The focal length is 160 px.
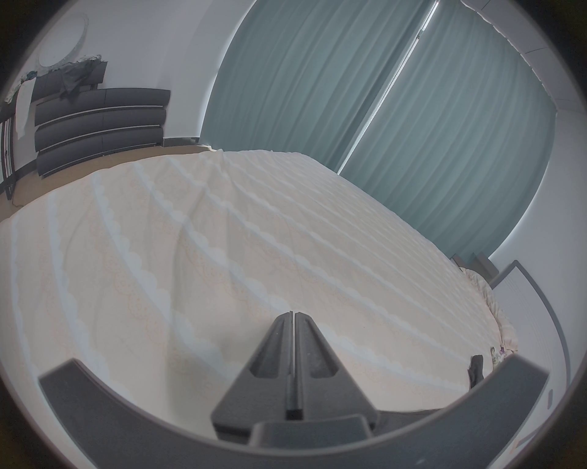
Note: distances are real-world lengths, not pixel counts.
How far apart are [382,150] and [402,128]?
0.230 metres

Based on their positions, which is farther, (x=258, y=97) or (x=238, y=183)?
(x=258, y=97)

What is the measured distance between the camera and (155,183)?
192mm

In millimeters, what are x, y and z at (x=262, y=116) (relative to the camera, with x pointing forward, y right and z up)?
(1229, -274, 1073)

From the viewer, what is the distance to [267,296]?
5.98 inches

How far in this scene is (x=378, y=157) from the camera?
1056mm

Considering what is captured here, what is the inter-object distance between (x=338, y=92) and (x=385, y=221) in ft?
3.552

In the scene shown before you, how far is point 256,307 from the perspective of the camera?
13.8cm

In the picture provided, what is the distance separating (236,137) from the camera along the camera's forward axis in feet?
4.695

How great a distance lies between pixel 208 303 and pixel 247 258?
68 millimetres

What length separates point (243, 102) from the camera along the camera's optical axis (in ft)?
3.972

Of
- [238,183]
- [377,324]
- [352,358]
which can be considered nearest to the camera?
[352,358]

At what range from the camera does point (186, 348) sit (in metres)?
0.086

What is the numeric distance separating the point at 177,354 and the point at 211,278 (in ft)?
0.239

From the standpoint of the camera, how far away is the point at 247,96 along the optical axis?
1171 mm

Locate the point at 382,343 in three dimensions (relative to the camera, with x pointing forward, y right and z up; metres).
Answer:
(0.159, 0.113, -0.138)

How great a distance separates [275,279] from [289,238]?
0.084 metres

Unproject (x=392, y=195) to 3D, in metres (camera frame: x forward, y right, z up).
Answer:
(1.142, 0.810, 0.313)

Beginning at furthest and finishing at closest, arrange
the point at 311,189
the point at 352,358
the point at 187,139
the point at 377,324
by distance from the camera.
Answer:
the point at 187,139 → the point at 311,189 → the point at 377,324 → the point at 352,358

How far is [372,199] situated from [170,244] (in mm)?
968

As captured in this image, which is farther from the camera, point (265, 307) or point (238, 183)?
point (238, 183)

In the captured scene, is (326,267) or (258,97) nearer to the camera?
(326,267)

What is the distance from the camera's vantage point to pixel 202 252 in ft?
0.507
